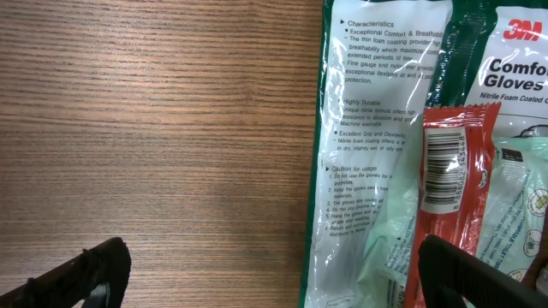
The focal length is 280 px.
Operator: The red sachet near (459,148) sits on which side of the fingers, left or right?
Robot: That's right.
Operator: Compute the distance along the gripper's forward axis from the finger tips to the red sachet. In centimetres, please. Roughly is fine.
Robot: 2 cm along the approach axis.
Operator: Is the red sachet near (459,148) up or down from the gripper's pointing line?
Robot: You'd move up.
